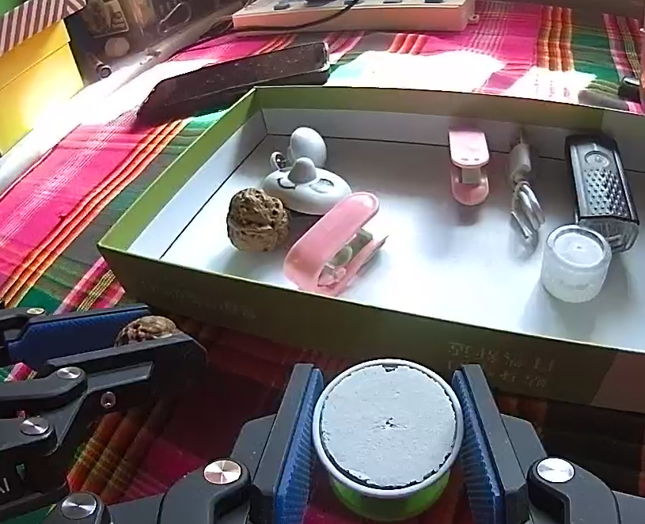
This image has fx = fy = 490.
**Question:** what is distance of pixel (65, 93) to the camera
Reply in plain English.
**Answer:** From where the picture was taken, pixel (65, 93) is about 0.490 m away.

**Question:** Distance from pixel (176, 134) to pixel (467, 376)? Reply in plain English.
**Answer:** The actual distance between pixel (467, 376) and pixel (176, 134) is close to 0.300 m.

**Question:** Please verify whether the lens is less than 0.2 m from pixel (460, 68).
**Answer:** No

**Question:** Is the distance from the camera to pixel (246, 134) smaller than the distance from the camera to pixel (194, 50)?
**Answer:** Yes

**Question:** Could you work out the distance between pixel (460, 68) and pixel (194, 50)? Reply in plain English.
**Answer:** Pixel (460, 68) and pixel (194, 50) sit about 0.321 m from each other.

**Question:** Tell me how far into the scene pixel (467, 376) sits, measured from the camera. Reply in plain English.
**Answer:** Seen from the camera, pixel (467, 376) lies at a depth of 0.108 m.

